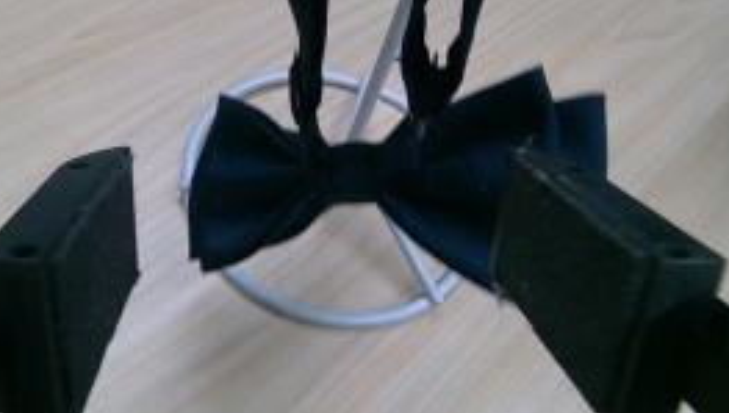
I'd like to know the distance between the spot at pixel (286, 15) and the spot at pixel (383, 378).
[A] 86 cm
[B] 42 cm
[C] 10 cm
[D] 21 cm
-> [D]
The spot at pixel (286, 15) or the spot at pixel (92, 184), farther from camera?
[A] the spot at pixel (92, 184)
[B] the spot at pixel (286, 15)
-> [B]
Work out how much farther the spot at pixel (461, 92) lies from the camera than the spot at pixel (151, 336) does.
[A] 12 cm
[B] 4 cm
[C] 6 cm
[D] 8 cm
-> [A]
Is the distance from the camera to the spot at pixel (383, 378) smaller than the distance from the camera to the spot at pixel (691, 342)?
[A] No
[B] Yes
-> [A]
